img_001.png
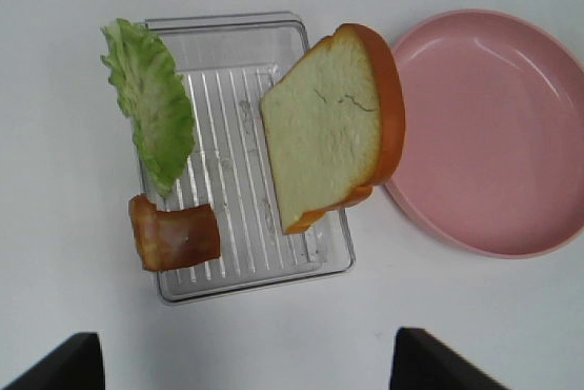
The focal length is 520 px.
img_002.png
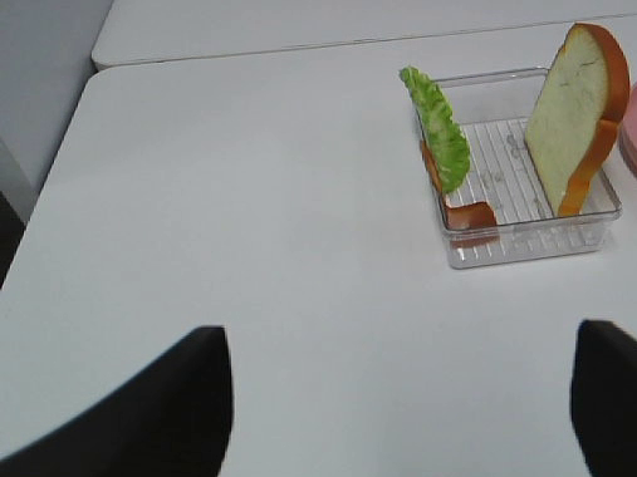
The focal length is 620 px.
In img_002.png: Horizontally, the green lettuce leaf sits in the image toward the right.
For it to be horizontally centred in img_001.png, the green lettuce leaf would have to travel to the right.
